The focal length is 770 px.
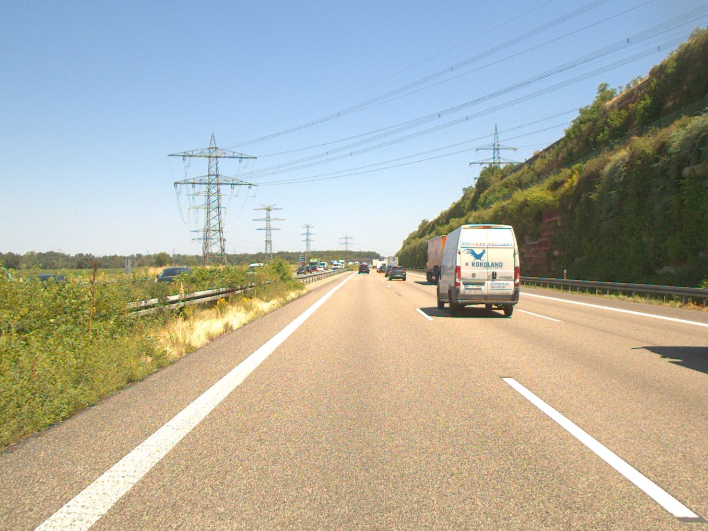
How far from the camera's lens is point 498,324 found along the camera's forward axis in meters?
20.1

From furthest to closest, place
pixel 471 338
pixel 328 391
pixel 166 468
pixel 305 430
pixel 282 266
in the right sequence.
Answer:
pixel 282 266 > pixel 471 338 > pixel 328 391 > pixel 305 430 > pixel 166 468

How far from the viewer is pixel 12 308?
9749 millimetres

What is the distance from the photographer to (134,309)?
13.4 metres

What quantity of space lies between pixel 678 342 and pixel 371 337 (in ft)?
20.7

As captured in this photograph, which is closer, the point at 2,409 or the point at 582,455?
the point at 582,455

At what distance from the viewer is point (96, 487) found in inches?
209

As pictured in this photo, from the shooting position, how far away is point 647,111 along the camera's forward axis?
60762mm

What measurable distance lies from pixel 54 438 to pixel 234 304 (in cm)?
1776

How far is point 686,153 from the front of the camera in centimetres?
3942

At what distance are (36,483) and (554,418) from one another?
479cm

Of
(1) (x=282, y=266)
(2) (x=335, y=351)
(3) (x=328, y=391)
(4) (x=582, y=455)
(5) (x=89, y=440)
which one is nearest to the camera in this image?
(4) (x=582, y=455)

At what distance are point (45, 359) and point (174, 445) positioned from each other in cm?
317

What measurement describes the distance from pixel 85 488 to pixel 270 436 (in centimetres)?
196

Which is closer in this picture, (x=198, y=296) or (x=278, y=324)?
(x=278, y=324)

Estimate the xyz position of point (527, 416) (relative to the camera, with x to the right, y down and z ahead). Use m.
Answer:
(1.76, 1.46, 7.83)

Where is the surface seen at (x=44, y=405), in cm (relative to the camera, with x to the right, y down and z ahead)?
(-293, 127, 744)

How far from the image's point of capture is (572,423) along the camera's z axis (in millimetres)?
7825

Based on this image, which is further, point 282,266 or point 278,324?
point 282,266

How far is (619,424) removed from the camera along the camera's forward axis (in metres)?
7.57

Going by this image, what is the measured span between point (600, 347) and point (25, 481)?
1159 centimetres

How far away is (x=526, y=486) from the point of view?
532cm

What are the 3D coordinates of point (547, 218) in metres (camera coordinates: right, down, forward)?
(17.98, -4.11, 71.60)
